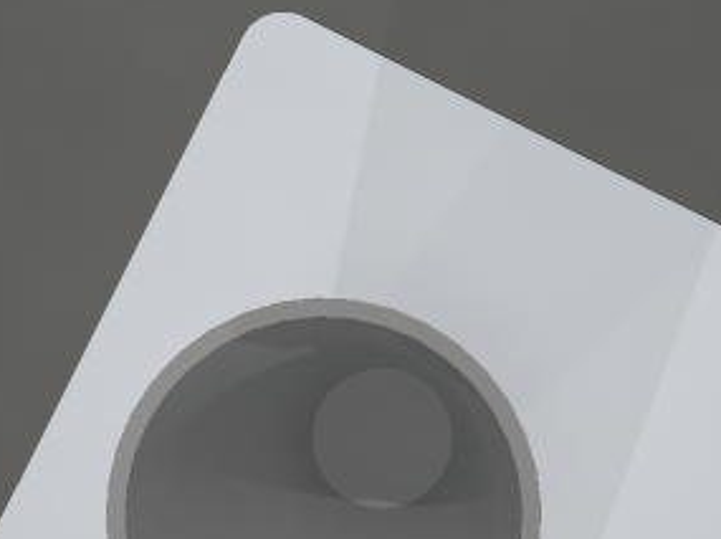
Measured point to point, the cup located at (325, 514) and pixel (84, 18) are 17 centimetres apart.
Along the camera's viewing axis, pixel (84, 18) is 25 centimetres out.
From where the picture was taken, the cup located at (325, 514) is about 20 centimetres away.
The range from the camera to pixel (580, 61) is 23 centimetres.
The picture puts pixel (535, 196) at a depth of 22 centimetres.
